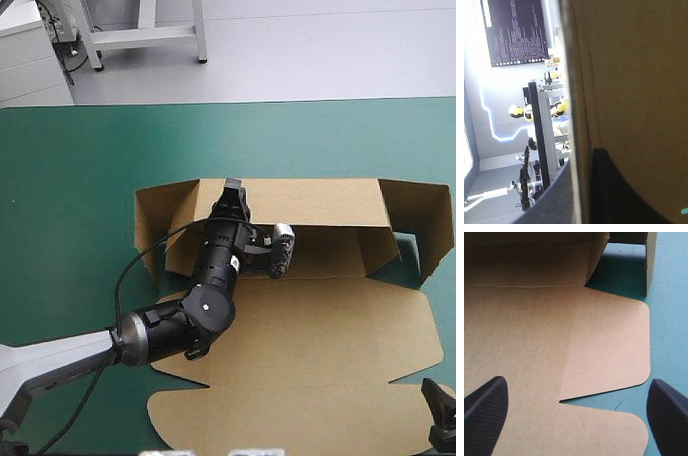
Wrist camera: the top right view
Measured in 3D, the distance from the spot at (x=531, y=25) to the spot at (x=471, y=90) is 1.49m.
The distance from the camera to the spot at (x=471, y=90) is 4.57m.
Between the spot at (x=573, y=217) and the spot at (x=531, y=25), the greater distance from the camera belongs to the spot at (x=531, y=25).
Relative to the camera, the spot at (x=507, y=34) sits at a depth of 4.43m.
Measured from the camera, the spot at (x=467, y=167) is 4.47m away.
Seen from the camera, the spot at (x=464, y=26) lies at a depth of 4.40m.
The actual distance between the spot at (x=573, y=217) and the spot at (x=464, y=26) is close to 4.91m.
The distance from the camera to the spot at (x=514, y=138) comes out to 4.74m.
